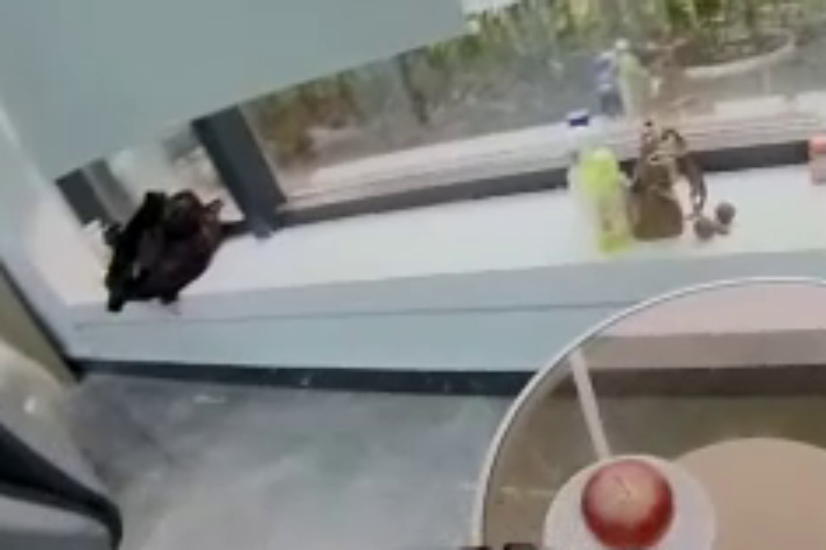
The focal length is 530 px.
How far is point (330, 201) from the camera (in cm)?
144.0
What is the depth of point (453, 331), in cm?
119.3
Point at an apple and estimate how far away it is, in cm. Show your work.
Pixel: (628, 506)
Edge pixels: (582, 506), (673, 506)
Apparent span = 673 − 582 = 91 px
Physical span ≈ 7.8 cm
Distance from the camera = focal length × physical span / apparent span = 530 × 7.8 / 91 = 45.4 cm
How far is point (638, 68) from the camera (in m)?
1.11
